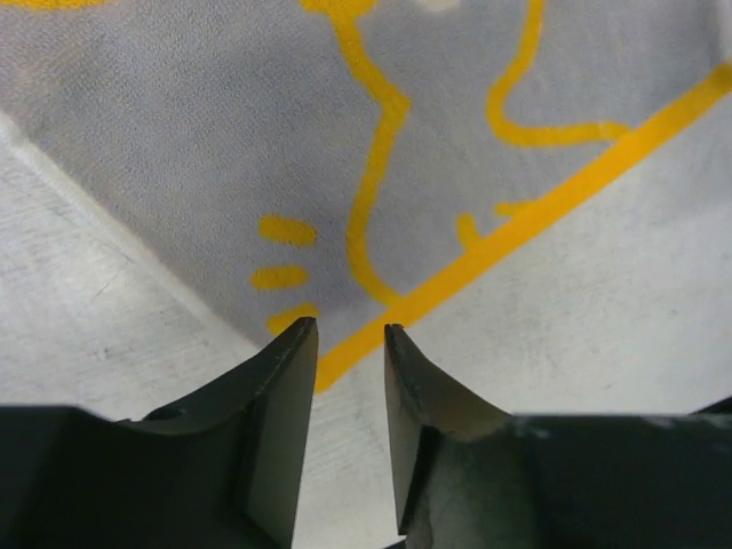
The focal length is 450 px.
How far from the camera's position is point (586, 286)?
0.233m

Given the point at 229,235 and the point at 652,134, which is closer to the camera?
the point at 229,235

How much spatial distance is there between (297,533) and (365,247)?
16.8 centimetres

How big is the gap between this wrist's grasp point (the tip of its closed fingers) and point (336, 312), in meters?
0.048

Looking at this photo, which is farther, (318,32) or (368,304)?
(368,304)

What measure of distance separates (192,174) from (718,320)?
1.019ft

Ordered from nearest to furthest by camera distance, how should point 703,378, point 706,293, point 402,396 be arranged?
point 402,396 < point 706,293 < point 703,378

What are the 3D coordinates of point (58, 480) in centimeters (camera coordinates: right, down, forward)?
(-2.2, 1.4, 3.2)

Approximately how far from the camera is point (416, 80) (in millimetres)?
167

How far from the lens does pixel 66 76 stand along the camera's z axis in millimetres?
137

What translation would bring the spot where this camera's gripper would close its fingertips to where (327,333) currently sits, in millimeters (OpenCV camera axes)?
(-11, 7, 51)

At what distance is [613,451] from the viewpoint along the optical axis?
0.103 ft

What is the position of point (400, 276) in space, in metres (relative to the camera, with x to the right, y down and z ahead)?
(0.016, -0.002, 0.199)

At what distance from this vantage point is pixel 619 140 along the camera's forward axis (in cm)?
20.3

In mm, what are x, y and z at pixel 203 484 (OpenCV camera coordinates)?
(-19, 24, 53)

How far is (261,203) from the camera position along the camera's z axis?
169mm

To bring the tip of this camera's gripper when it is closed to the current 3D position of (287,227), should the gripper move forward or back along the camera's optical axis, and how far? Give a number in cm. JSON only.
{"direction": "forward", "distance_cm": 2.6}

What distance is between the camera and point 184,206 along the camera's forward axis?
6.37 inches

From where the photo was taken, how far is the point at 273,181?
0.549ft

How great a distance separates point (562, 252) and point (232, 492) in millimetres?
200

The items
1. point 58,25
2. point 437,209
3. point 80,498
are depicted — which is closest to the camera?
point 80,498

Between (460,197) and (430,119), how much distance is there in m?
0.035

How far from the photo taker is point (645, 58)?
19.0cm

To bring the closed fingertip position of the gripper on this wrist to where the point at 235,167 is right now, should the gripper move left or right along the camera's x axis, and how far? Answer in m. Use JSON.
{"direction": "left", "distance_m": 0.041}

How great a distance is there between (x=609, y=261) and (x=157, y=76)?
219 mm

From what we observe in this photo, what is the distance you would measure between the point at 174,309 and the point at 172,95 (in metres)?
0.079

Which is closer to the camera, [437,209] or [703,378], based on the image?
[437,209]
